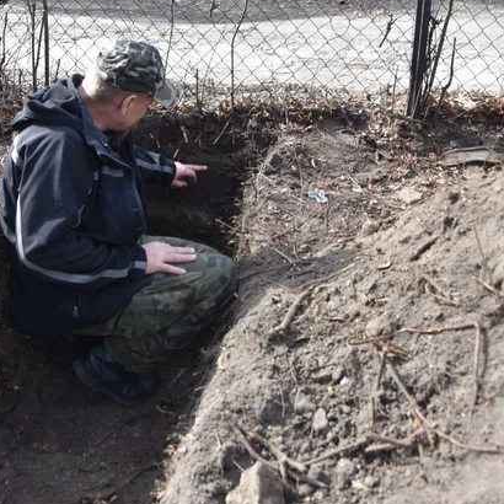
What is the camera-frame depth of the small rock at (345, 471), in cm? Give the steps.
Opposite edges: (349, 459), (339, 488)
Actual size across the view ~ 9.0 cm
Apparent size = sqrt((349 - 339)**2 + (488 - 459)**2) = 31 px
Focal length ~ 710 px
Depth = focal length * actual size / apparent size = 710 * 9.0 / 31 = 206.1 cm
